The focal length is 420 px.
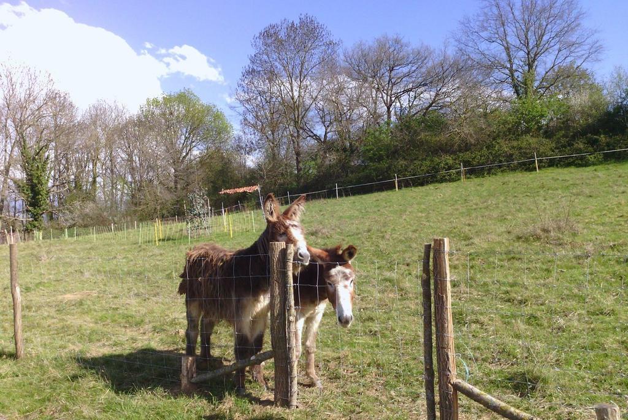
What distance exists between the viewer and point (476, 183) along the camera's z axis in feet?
78.8

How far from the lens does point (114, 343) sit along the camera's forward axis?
22.1ft

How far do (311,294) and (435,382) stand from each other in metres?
1.71

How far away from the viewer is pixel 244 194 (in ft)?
126

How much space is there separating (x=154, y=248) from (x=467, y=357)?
15.4m

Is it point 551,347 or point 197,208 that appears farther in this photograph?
point 197,208

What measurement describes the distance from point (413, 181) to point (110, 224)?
24834 millimetres

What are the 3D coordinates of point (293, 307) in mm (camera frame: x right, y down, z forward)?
(-209, 990, 4223)

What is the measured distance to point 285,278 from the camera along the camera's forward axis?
166 inches

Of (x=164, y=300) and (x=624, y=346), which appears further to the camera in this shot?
(x=164, y=300)

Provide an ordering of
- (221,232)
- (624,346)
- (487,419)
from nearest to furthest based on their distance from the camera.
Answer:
(487,419) → (624,346) → (221,232)

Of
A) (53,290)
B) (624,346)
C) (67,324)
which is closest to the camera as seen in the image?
(624,346)

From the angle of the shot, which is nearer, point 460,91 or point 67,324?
point 67,324

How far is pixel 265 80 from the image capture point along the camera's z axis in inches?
1416

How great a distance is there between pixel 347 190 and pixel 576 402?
91.0ft

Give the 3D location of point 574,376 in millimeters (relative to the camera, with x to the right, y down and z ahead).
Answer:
(2859, 1821, 4555)

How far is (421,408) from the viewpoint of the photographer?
413 centimetres

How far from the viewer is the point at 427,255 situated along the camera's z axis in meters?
3.36

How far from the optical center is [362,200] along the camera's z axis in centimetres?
2444

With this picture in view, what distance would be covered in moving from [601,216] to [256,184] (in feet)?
96.4

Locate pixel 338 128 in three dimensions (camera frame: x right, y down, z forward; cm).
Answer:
(212, -713, 3634)

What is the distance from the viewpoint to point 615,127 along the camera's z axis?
25688 mm

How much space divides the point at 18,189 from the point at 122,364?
3369cm
